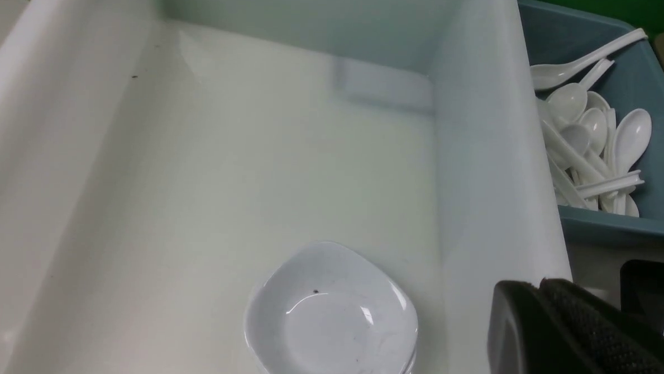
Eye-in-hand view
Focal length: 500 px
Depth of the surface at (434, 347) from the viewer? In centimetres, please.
43.3 cm
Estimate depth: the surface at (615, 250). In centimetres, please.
52.0 cm
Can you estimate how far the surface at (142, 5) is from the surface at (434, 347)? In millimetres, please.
444 mm
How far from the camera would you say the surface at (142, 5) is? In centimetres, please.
53.0 cm
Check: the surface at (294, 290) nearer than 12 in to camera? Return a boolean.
False
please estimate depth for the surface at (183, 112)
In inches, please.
20.3 in
